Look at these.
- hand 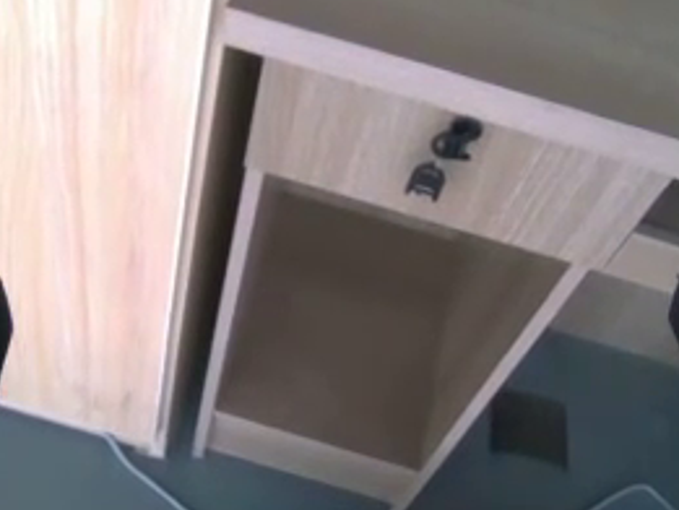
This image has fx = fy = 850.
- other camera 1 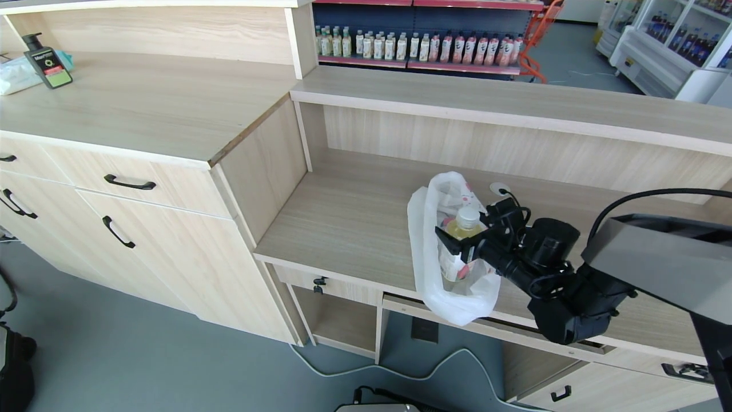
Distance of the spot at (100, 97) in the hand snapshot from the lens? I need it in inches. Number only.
24.3
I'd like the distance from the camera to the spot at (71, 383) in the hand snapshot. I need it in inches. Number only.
36.3
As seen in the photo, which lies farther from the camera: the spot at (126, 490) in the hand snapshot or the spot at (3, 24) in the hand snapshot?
spot at (126, 490) in the hand snapshot
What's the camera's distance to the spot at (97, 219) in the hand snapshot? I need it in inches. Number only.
28.2
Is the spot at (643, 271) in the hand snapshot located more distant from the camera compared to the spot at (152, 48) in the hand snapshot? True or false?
true
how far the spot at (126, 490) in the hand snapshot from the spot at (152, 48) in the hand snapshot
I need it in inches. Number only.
25.8
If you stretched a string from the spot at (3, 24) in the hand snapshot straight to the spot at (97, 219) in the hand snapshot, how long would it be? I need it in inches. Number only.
7.4
